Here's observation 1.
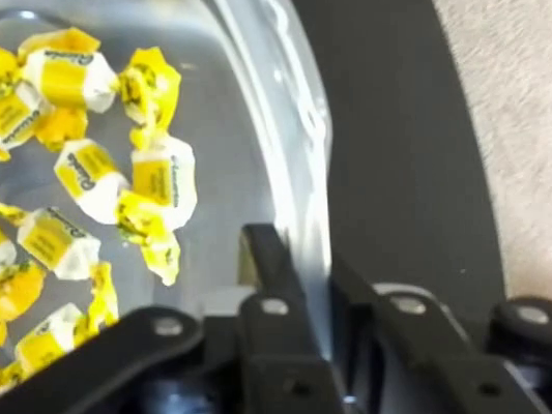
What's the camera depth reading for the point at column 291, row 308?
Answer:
Roughly 132 millimetres.
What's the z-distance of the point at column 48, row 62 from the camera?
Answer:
202 millimetres from the camera.
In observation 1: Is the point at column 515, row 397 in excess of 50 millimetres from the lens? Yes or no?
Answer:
Yes.
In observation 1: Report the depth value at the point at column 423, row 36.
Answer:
The depth is 434 millimetres.
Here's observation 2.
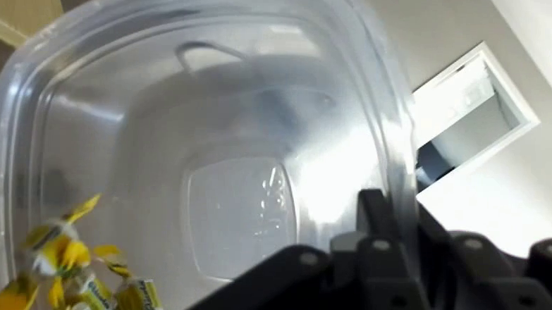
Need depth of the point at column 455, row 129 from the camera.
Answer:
The depth is 4283 millimetres.
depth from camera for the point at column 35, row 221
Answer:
Maybe 214 millimetres.
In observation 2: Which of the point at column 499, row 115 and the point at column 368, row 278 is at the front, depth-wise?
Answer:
It's the point at column 368, row 278.
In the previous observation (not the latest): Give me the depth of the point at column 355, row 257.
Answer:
Looks like 410 millimetres.
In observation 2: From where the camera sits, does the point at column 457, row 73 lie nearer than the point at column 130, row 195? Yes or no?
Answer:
No.
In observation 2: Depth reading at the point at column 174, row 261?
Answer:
Looks like 217 millimetres.
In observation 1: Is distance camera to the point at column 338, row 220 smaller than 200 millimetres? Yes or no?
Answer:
No.
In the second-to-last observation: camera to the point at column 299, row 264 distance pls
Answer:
Roughly 158 millimetres from the viewpoint.
